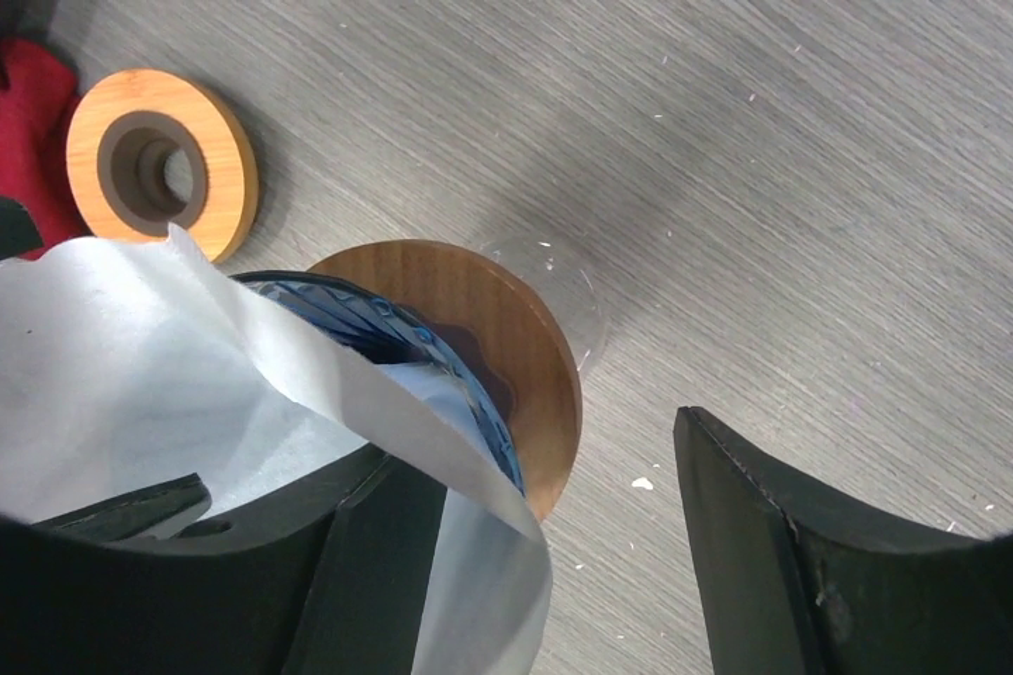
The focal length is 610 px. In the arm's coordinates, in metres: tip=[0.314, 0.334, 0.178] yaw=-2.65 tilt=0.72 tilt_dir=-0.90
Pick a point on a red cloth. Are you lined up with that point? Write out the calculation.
Red cloth: pixel (30, 85)
Where the gripper would land if lowered vertically: (559, 418)
Offset right in the picture ≈ -0.293 m
Offset up in the picture ≈ 0.120 m
Picture right, in the arm's axes = (cos(yaw), sin(yaw)) = (cos(-2.65), sin(-2.65)) = (-0.882, -0.472)
Picture up, in the arm's axes = (-sin(yaw), cos(yaw)) = (0.472, -0.882)
Move = offset right × picture right + offset up × picture up = -0.293 × (-0.882, -0.472) + 0.120 × (0.472, -0.882) = (0.315, 0.032) m
Target = tip + move = (0.314, 0.334) + (0.315, 0.032) = (0.629, 0.366) m
Distance to move = √(0.315² + 0.032²) = 0.317 m
Lined up (within 0.02 m)? 0.317 ≥ 0.02, so no
